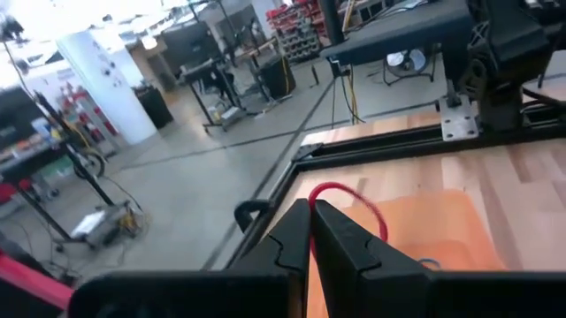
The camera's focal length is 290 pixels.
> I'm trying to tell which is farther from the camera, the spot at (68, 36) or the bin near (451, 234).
the spot at (68, 36)
